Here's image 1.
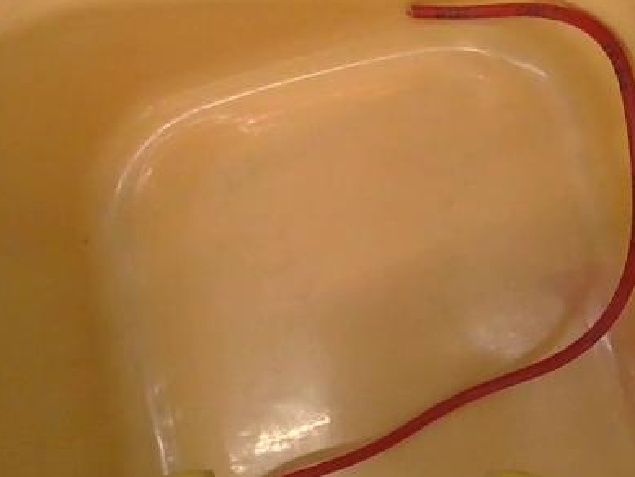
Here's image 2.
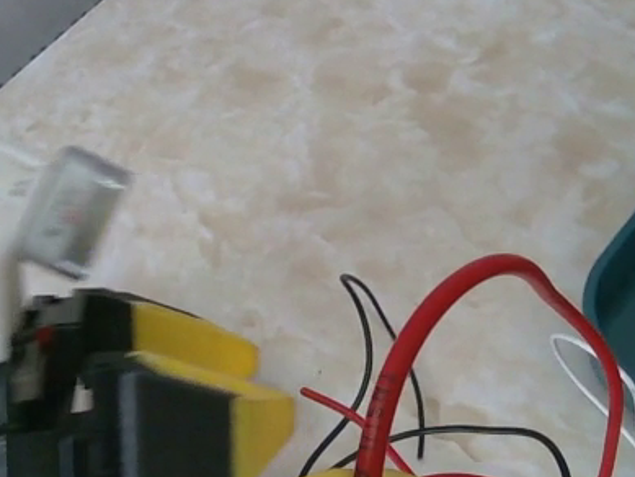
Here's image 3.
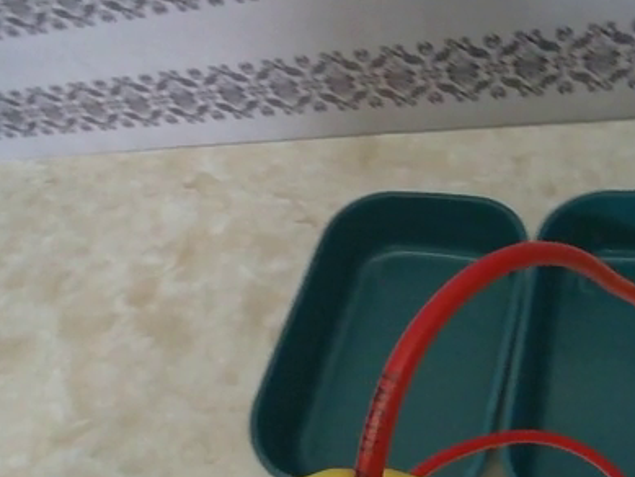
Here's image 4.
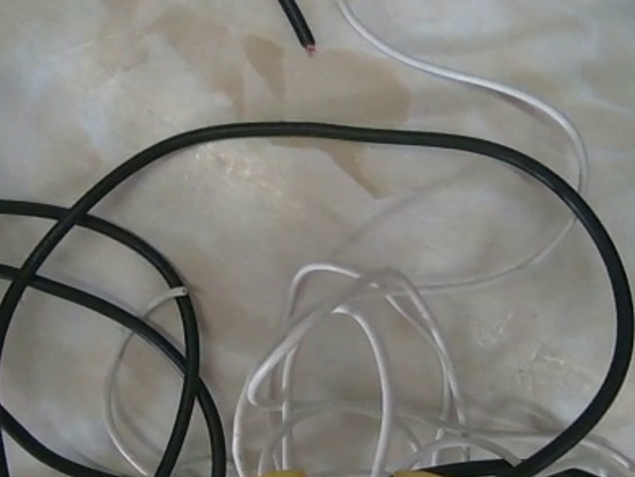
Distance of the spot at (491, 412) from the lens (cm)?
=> Its depth is about 14.8 cm.
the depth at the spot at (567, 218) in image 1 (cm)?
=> 16.2 cm or so.
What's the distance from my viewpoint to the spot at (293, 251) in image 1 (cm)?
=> Looks like 17.6 cm.
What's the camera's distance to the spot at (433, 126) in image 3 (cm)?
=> It's roughly 64.6 cm from the lens.
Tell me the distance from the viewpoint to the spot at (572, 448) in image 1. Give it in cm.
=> Roughly 15.8 cm.
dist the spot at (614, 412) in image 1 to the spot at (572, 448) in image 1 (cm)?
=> About 1.4 cm, straight-line.
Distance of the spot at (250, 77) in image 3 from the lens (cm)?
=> It's 65.3 cm away.
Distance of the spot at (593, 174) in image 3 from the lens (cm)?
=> Around 55.5 cm.
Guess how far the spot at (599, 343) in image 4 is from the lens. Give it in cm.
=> Its depth is about 14.5 cm.
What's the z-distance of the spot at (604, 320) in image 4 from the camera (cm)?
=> 14.5 cm or so.
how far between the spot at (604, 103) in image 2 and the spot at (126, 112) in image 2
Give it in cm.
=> Around 38.5 cm, point to point.
